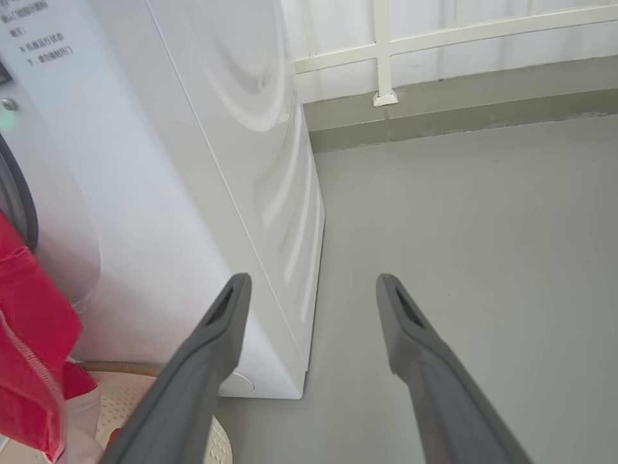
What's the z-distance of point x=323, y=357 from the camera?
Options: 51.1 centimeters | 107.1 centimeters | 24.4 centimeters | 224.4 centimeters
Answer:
51.1 centimeters
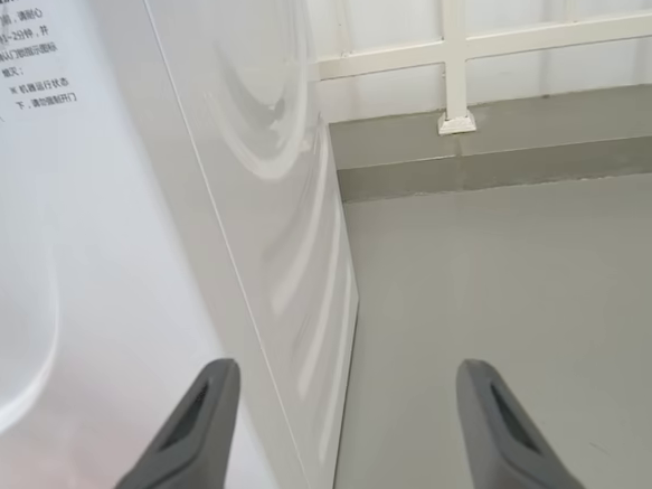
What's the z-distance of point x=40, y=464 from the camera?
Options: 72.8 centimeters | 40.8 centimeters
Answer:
40.8 centimeters
